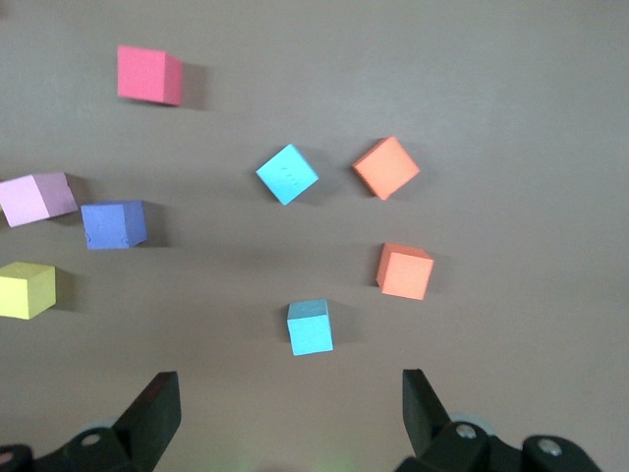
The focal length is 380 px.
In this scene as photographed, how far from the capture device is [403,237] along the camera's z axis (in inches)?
22.91

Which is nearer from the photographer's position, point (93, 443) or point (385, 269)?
point (93, 443)

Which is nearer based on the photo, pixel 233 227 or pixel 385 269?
pixel 385 269

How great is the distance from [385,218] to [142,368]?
0.474 metres

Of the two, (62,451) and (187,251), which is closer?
(62,451)

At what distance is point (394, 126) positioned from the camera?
0.545m

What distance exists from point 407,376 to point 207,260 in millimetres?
499

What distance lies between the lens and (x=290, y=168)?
0.501 meters

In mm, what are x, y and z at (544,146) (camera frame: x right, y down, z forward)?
(332, -133, 547)

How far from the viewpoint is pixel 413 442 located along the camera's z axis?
134 millimetres

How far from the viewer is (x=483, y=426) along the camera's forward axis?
656 millimetres

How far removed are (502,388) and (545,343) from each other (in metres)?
0.104

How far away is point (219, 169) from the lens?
0.563 m

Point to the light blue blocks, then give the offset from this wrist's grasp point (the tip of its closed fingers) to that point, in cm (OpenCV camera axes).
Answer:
[310, 326], offset (0.2, 7.0, 38.8)

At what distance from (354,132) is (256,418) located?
1.657 ft

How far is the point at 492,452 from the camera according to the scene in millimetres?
99

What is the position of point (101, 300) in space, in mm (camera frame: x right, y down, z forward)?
(-348, 102, 612)

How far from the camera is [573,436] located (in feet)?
2.159
